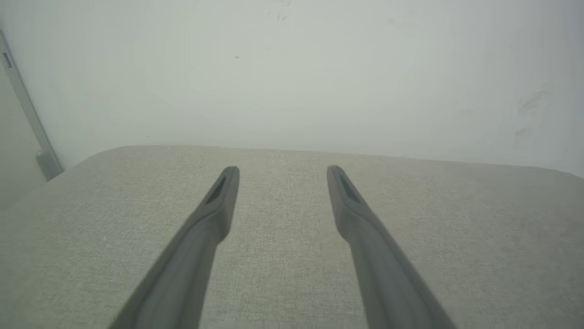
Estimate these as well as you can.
1. What depth does the camera see the spot at x=380, y=239 at?
6.6 centimeters
2. What depth does the camera see the spot at x=488, y=65 at?
56.2 centimeters
3. What depth does the camera see the spot at x=65, y=182 at?
34.6 centimeters
4. What depth does the camera see the spot at x=280, y=123 at?
64.1 centimeters
5. What depth does the camera see the spot at x=153, y=88 at?
60.3 centimeters
6. What depth does the camera see the spot at x=383, y=192 at?
34.4 centimeters
7. Say the depth of the spot at x=390, y=30.
52.9 centimeters
8. For the log: distance between the spot at x=65, y=182 and the spot at x=153, y=88?
34.4 centimeters
